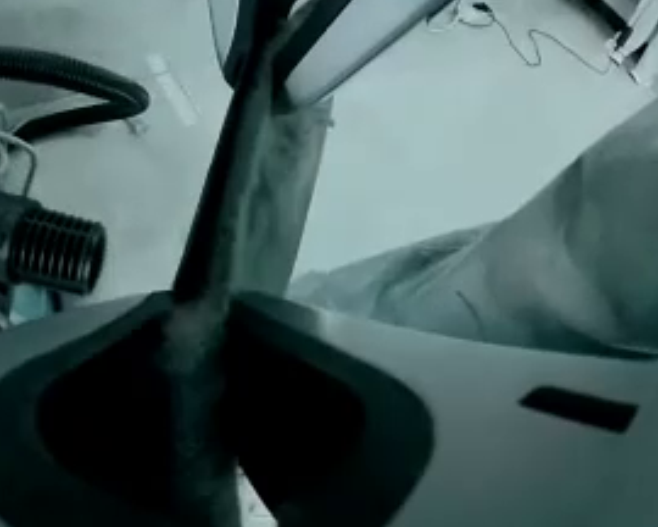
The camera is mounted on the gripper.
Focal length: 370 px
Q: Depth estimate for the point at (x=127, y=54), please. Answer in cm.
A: 57 cm, roughly.
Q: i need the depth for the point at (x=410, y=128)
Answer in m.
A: I'd estimate 0.95 m.
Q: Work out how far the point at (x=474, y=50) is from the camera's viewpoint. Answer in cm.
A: I'd say 126 cm.
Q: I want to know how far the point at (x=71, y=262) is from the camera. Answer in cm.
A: 19 cm from the camera.
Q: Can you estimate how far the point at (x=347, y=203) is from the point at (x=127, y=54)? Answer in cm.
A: They're about 55 cm apart.
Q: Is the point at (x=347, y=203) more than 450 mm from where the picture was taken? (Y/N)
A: Y
